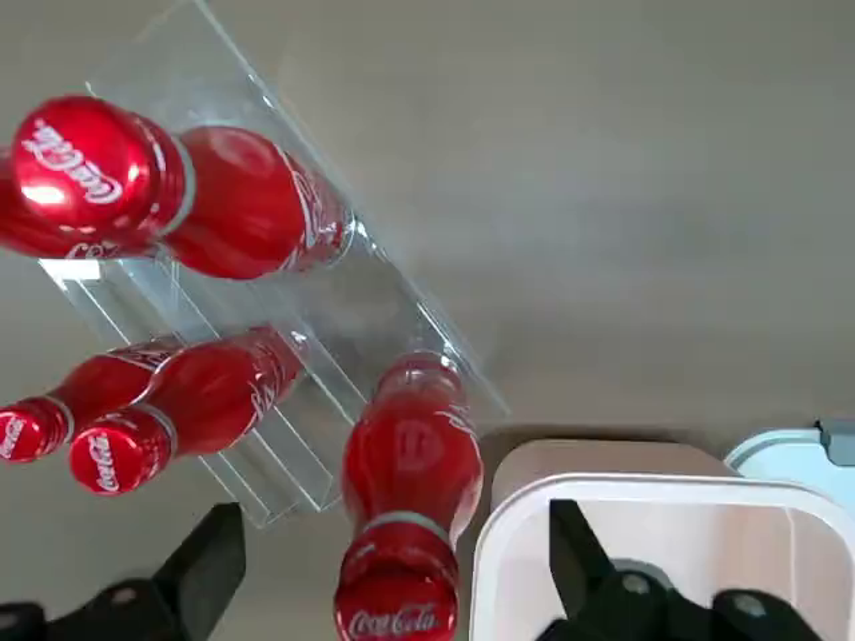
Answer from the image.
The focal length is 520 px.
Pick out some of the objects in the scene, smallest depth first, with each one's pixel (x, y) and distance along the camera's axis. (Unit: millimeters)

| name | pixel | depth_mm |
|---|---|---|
| red Coca-Cola bottle | [22, 231] | 102 |
| red Coca-Cola bottle | [225, 200] | 141 |
| red Coca-Cola bottle | [413, 466] | 153 |
| red Coca-Cola bottle | [205, 398] | 220 |
| red Coca-Cola bottle | [34, 428] | 238 |
| clear acrylic rack | [352, 318] | 437 |
| white plastic bin | [676, 509] | 448 |

